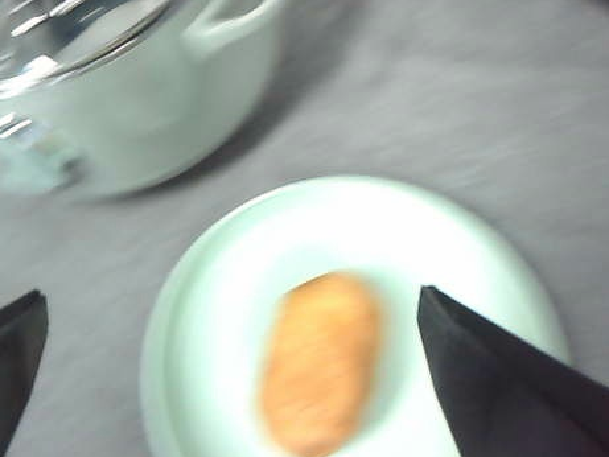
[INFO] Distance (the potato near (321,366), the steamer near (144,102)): 15.9 cm
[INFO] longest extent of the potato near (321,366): 8.7 cm
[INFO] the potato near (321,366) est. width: 5.0 cm
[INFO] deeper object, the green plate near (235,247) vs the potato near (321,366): the green plate
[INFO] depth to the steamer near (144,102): 31.7 cm
